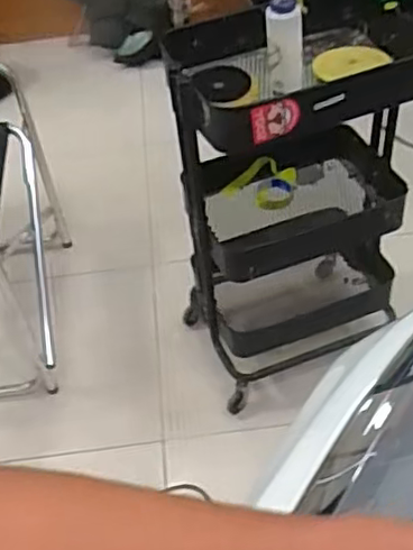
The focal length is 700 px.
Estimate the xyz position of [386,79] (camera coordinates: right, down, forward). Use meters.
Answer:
(0.297, -0.319, 1.195)

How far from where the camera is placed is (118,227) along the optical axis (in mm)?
2074

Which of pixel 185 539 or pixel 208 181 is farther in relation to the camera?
pixel 208 181

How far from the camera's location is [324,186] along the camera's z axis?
1622mm

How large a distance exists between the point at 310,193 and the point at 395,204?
0.864ft

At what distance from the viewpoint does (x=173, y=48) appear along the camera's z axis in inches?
54.72

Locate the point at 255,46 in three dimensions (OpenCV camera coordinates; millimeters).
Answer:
(93, -425, 1377)

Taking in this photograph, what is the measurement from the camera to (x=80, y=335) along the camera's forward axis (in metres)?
2.09

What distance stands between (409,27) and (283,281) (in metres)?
0.75

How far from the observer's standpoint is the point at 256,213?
5.386ft

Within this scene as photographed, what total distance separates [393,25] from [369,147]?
0.850ft

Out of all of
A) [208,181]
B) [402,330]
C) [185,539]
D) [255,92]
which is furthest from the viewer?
[208,181]

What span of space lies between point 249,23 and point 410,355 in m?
0.85

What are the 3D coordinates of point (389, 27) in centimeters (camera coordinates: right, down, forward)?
(33.5, -44.6, 133.3)

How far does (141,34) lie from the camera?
2657mm

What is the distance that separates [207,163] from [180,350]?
1.970 ft

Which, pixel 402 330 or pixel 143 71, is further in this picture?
pixel 143 71

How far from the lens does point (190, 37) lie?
1363 millimetres

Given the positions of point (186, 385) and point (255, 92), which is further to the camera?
point (186, 385)

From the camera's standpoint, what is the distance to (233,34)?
4.386ft

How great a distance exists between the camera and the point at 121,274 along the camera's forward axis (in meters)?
2.07

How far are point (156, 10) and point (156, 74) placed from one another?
21.4 cm

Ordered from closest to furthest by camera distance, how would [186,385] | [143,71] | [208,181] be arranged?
1. [208,181]
2. [186,385]
3. [143,71]
